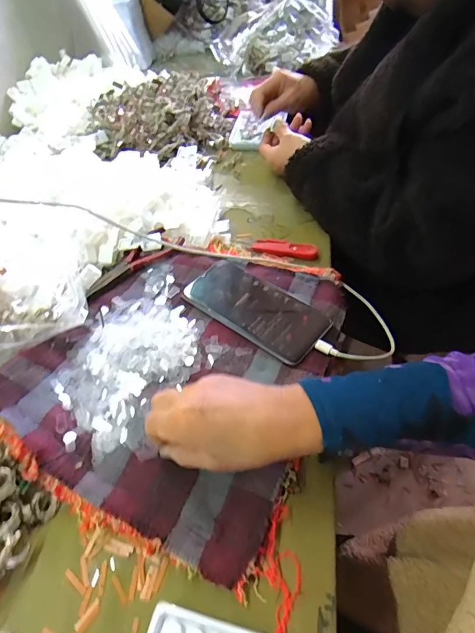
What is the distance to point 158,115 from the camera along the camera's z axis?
0.724m

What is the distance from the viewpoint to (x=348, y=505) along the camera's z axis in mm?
1023

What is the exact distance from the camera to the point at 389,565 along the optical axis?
38.1 centimetres

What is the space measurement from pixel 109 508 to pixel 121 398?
9.7 centimetres

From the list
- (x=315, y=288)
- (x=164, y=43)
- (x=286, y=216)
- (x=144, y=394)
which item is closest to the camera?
(x=144, y=394)

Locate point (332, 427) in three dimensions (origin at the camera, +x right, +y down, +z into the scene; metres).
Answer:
(0.068, 0.080, 0.294)

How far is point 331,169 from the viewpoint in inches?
21.10

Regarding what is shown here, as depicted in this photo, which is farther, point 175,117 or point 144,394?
point 175,117

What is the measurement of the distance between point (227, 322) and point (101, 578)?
0.249 meters

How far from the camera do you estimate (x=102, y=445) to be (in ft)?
1.162

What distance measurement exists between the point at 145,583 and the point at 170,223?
0.410 m

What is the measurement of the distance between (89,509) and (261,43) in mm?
1112

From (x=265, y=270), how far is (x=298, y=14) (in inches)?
35.37

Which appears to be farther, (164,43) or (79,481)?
(164,43)

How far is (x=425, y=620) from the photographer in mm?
348

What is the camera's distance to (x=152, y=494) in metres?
0.328

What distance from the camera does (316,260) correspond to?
20.81 inches

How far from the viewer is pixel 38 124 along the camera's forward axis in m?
0.819

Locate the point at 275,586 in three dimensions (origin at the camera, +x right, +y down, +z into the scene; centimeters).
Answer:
(2.7, 19.3, 29.1)

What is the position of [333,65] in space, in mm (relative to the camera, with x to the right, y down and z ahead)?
(163, -429, 696)

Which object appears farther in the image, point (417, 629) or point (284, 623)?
point (417, 629)

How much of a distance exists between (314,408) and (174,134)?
598 mm

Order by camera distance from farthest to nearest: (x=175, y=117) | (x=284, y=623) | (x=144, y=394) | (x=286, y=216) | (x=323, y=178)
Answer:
(x=175, y=117) > (x=286, y=216) > (x=323, y=178) > (x=144, y=394) > (x=284, y=623)
